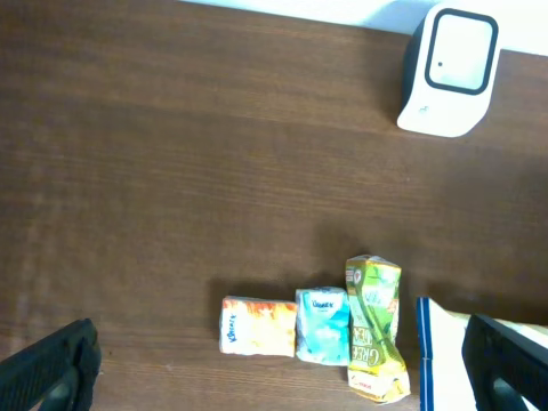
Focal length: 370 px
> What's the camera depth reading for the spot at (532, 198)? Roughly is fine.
18 inches
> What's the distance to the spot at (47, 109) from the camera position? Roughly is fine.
17 inches
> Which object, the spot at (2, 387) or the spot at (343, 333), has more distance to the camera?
the spot at (343, 333)
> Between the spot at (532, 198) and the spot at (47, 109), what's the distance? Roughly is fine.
23 inches
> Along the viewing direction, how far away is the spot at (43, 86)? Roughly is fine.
17 inches
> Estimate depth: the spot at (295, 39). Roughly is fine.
19 inches
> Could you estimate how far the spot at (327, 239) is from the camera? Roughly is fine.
16 inches
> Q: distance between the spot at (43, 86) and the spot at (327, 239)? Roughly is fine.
15 inches
